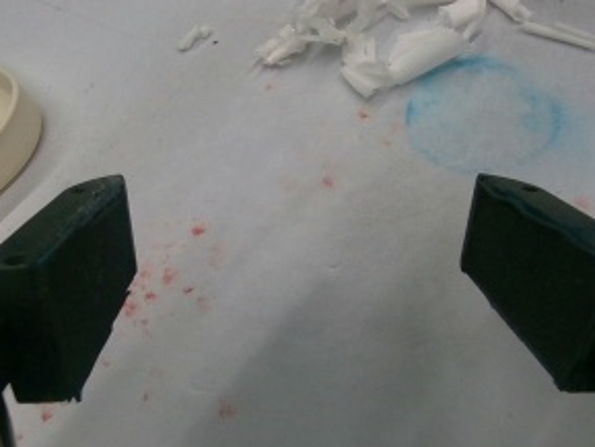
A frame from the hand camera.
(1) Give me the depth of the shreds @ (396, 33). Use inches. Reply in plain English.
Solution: The z-distance from the camera to the shreds @ (396, 33) is 7 in.
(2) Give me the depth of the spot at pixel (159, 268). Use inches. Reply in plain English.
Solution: The z-distance from the camera to the spot at pixel (159, 268) is 6 in.
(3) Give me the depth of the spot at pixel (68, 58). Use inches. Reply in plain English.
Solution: The z-distance from the camera to the spot at pixel (68, 58) is 9 in.
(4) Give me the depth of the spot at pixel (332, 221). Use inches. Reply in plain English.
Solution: The z-distance from the camera to the spot at pixel (332, 221) is 5 in.
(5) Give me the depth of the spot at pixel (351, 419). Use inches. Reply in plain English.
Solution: The z-distance from the camera to the spot at pixel (351, 419) is 4 in.
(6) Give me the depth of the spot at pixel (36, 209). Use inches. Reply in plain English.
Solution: The z-distance from the camera to the spot at pixel (36, 209) is 7 in.
